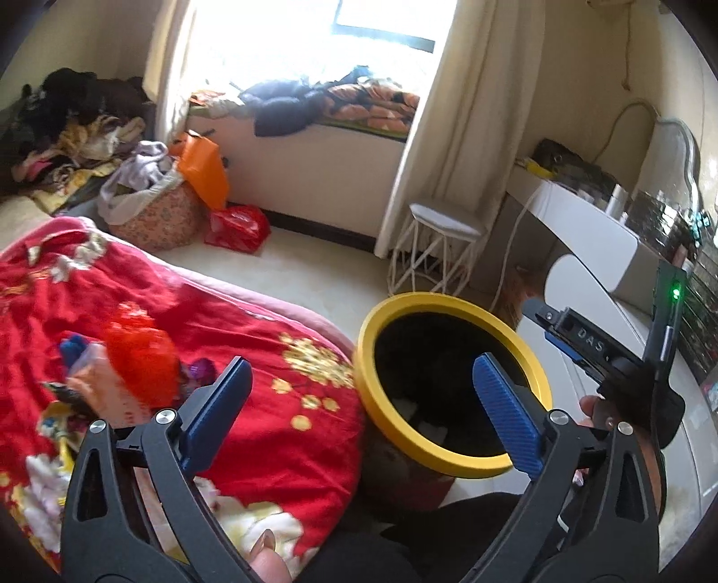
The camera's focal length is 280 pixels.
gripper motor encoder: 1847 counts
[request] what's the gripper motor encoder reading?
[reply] 1847 counts
[request] Does point (271, 479) appear deeper in the image than the red quilt at (269, 425)? Reply YES or NO.
[reply] NO
[request] distance from camera to point (370, 297)?
[reply] approx. 1279 millimeters
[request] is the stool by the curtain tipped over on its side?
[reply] No, the stool is standing upright.
[request] I'm trying to tell which is farther from the camera, point (446, 451) or point (273, 126).
[reply] point (273, 126)
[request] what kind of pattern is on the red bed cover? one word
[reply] Floral
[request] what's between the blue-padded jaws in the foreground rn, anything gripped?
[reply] Nothing, the jaws are open and empty.
